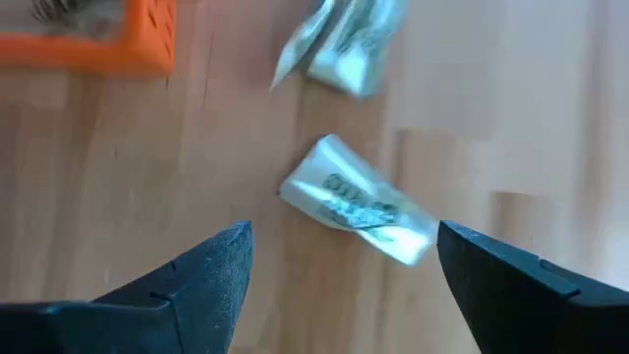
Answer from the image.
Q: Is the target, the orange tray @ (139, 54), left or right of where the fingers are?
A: Left
